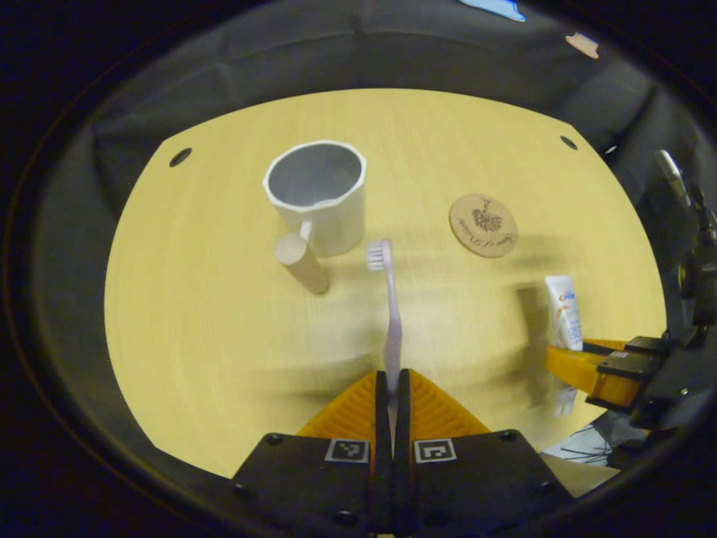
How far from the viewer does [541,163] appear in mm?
317

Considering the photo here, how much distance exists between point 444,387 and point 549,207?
13.80 inches

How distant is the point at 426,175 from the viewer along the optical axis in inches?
12.18

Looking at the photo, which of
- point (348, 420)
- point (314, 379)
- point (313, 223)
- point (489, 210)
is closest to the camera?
point (348, 420)

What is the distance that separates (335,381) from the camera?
23.8cm

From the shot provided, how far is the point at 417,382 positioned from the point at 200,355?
0.29 metres

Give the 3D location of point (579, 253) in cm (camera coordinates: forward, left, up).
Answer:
(25.9, -34.8, 3.0)

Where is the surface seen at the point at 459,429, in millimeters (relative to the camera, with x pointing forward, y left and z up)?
(70, -39, -75)

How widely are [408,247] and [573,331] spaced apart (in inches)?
8.61

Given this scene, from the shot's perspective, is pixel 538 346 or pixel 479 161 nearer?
pixel 538 346

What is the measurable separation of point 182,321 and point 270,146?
0.34 m

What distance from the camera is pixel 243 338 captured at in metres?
0.26

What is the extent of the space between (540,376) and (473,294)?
0.16 m

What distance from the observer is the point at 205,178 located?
0.34m

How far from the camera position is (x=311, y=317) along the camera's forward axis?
26.1 cm

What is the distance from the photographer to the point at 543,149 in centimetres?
33.0

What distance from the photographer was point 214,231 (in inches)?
11.86

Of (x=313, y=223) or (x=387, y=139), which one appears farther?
(x=387, y=139)

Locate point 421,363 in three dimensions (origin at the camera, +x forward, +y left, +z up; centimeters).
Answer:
(23.6, -6.7, -11.8)

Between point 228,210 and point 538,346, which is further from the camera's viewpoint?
point 228,210

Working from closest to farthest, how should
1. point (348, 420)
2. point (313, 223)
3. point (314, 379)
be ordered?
point (348, 420)
point (313, 223)
point (314, 379)

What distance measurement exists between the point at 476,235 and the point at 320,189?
20.4 cm

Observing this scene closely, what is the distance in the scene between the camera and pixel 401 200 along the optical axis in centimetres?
29.8
